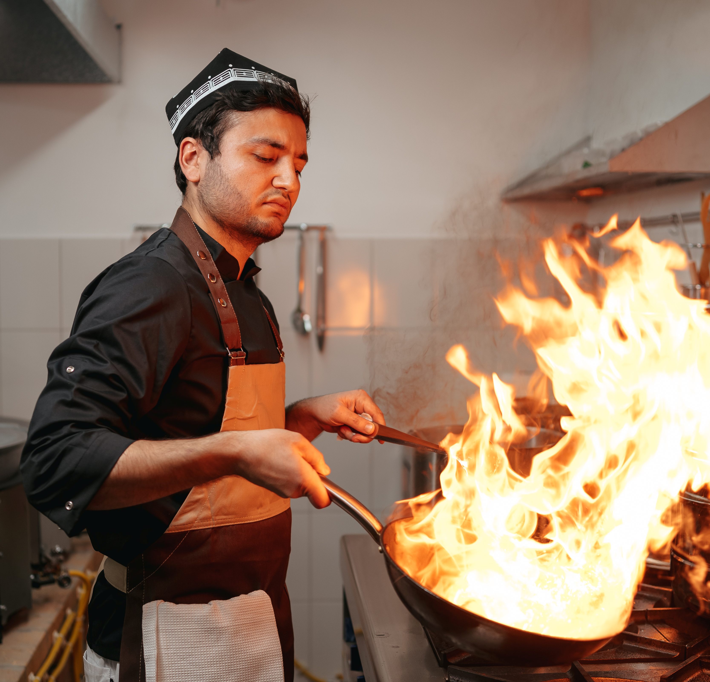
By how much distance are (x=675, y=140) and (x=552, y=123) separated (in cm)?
92

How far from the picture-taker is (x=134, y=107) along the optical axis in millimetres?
2285

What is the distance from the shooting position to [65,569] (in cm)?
187

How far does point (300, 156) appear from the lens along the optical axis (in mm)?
1284

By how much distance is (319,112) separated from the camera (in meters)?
2.33

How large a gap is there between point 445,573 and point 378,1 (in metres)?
2.10

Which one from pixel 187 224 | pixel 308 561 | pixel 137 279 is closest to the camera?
pixel 137 279

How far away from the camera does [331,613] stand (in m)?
2.40

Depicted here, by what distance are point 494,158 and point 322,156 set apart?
25.5 inches

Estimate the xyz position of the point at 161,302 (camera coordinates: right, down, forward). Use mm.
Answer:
(-305, -60, 986)

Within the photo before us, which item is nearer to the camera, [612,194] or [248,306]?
[248,306]

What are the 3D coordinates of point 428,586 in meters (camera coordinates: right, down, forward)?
(0.12, 0.38, 0.98)

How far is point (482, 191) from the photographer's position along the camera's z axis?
7.77ft

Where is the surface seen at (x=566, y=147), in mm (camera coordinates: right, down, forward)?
(800, -733, 2371)

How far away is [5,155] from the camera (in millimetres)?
2264

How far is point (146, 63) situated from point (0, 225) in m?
0.79

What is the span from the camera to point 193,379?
104 centimetres

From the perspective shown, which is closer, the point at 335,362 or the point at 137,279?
the point at 137,279

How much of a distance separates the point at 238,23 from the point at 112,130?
60cm

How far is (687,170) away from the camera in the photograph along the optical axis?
1562 mm

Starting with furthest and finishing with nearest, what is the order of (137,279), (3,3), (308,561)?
(308,561) > (3,3) > (137,279)

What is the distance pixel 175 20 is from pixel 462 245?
134 centimetres
